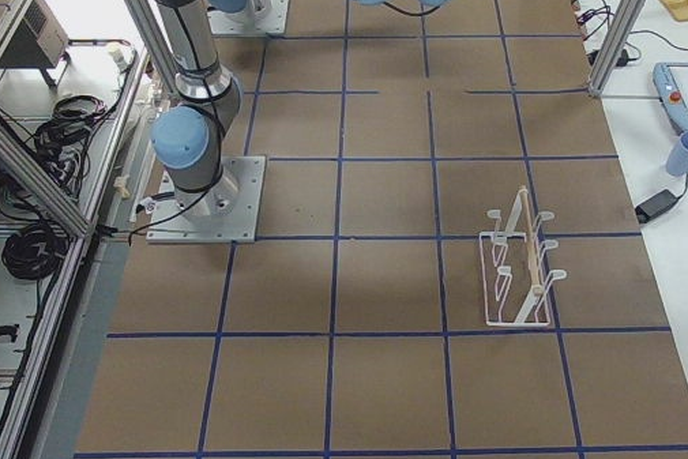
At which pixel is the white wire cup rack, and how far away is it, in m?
(517, 288), 1.115 m
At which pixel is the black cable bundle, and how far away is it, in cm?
(34, 249), 199.7 cm
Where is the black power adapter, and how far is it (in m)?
(645, 210), 1.279 m
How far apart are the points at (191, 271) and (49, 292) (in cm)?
106.6
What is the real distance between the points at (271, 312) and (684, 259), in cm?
99.6
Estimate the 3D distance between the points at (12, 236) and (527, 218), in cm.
194.7
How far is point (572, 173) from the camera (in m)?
1.27
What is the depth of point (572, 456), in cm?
93.8
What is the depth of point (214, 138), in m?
1.06
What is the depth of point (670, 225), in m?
1.28
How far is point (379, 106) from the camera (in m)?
1.40
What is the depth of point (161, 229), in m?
1.18
